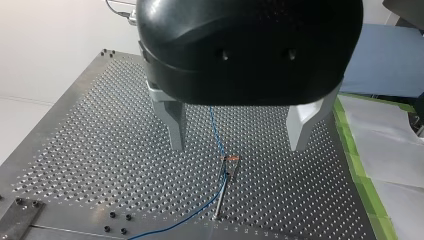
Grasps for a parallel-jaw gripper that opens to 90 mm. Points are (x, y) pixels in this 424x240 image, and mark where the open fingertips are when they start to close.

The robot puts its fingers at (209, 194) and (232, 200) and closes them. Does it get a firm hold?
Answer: Yes

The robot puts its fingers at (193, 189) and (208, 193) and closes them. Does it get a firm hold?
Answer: No

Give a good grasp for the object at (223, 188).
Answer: [[213, 194], [229, 198]]

